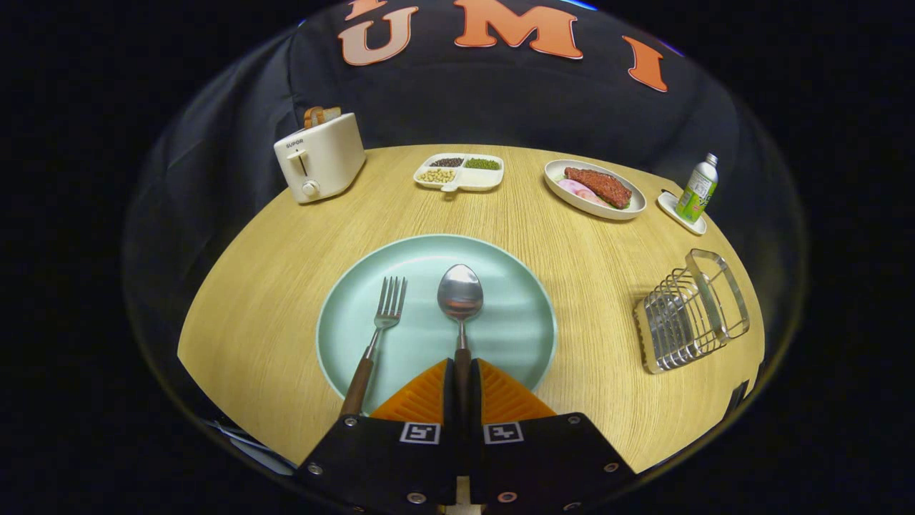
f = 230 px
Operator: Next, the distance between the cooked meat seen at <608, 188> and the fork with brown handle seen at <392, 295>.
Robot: Roughly 399 millimeters in a straight line.
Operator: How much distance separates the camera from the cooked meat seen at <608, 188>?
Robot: The cooked meat seen at <608, 188> sits about 340 millimeters away.
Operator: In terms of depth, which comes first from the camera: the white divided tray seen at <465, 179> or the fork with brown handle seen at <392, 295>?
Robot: the fork with brown handle
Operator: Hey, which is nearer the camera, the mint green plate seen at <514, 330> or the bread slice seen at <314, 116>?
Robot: The mint green plate, I think.
